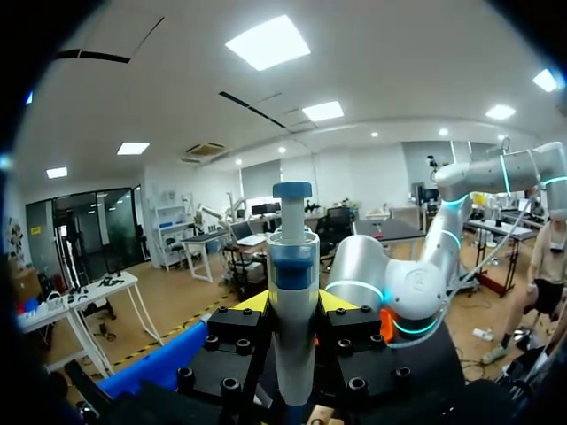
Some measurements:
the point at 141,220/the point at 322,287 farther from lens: point at 141,220
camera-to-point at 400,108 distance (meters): 2.45
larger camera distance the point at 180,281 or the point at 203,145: point at 203,145
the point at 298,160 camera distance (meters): 5.59
